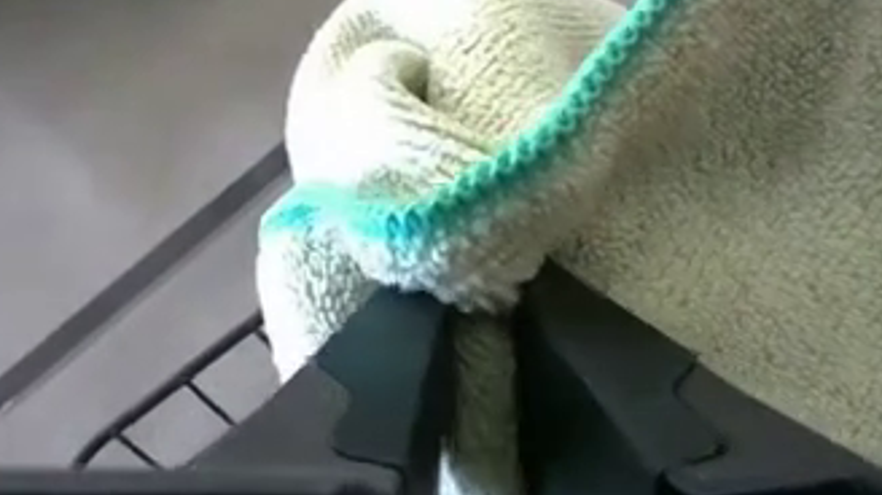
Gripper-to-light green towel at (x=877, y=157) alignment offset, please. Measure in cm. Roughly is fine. right: 6 cm and up: 1 cm
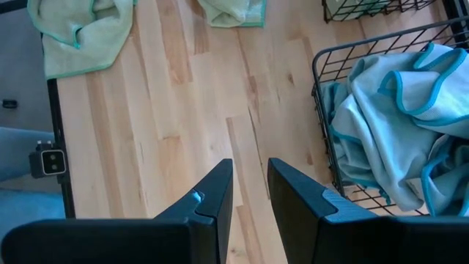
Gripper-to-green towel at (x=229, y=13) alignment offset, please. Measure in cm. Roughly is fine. left: 2 cm and up: 10 cm
